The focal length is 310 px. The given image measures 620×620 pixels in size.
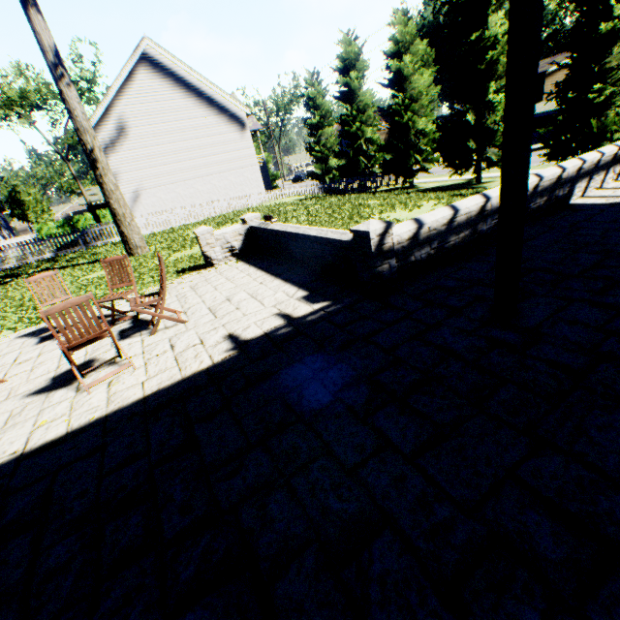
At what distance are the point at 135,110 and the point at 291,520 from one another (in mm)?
24259

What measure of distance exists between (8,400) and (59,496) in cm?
252

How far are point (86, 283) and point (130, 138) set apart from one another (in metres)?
14.3

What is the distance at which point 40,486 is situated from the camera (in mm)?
2598

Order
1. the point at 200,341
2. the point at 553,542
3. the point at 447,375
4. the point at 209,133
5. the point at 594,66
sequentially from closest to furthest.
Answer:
the point at 553,542 < the point at 447,375 < the point at 200,341 < the point at 594,66 < the point at 209,133

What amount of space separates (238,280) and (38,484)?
4.62 metres

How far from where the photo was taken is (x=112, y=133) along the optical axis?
18797mm

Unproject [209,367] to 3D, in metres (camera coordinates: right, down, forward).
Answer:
(-1.21, 0.69, 3.73)

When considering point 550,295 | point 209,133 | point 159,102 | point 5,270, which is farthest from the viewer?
point 209,133

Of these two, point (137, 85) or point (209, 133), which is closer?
point (137, 85)

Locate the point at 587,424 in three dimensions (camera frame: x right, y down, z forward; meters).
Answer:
(1.86, 0.77, 2.08)

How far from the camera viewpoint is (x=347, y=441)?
236cm

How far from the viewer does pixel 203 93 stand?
20562 mm

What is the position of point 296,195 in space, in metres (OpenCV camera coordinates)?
(-1.01, -8.83, 23.84)

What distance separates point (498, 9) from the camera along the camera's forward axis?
1566 centimetres

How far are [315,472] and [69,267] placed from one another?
49.9 feet

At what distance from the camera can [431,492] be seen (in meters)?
1.90

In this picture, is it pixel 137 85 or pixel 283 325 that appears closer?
pixel 283 325

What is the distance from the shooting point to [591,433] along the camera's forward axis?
6.62 feet

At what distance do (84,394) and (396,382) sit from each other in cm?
367

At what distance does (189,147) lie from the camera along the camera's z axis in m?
21.0

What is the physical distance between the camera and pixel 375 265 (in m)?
4.33

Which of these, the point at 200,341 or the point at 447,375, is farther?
the point at 200,341
